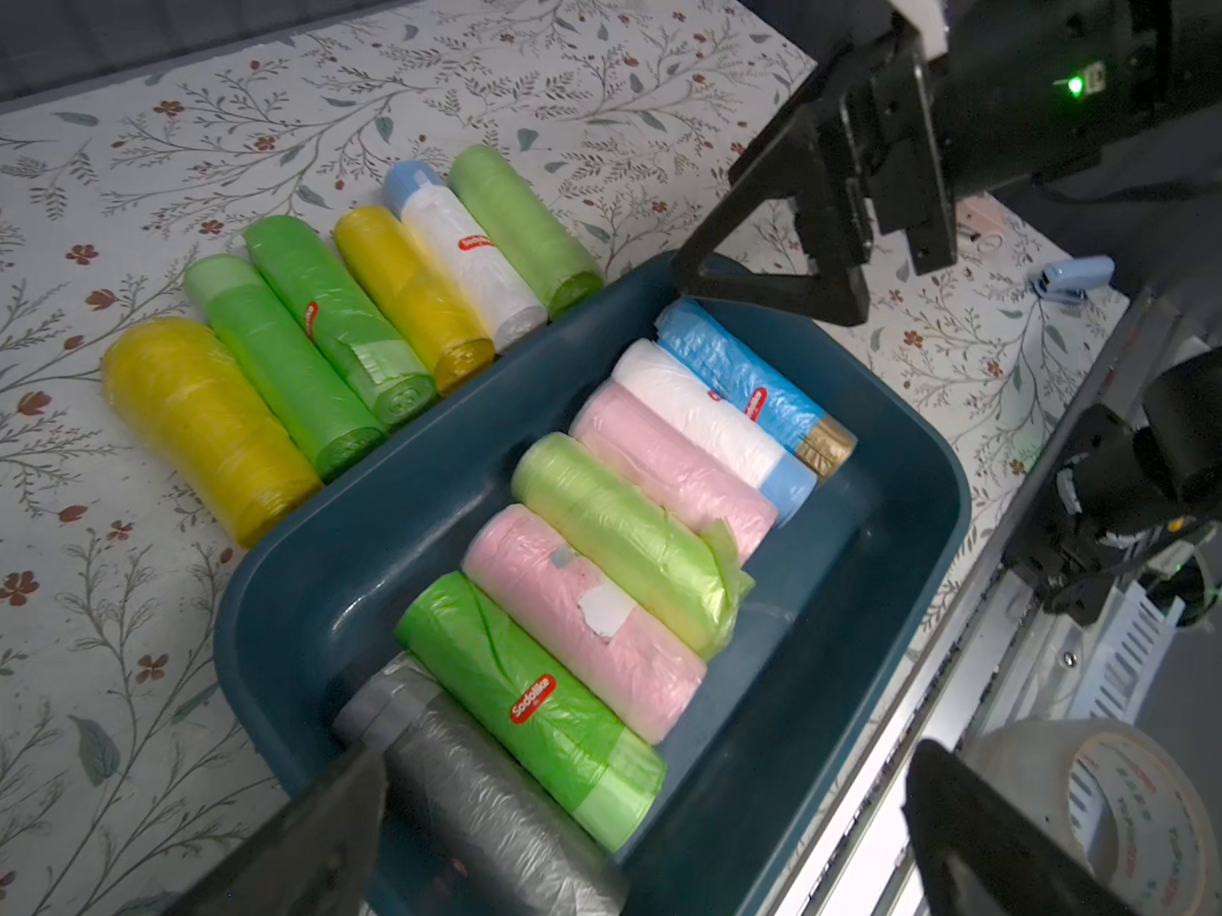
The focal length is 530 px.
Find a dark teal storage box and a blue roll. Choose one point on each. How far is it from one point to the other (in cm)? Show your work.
Dark teal storage box: at (940, 488), depth ≈ 32.4 cm
Blue roll: at (744, 382), depth ≈ 35.0 cm
Offset in the image plane ≈ 13.2 cm
Depth offset = 35.0 − 32.4 = 2.6 cm
Total distance = √(offset in the image plane² + depth offset²) = √(13.2² + 2.6²) = 13.5 cm
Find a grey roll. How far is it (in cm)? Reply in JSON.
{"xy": [474, 797], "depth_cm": 22.8}
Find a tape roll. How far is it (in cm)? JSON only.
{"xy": [1109, 813], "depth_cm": 31.7}
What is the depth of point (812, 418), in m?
0.344
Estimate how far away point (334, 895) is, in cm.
8.1
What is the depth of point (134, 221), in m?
0.363
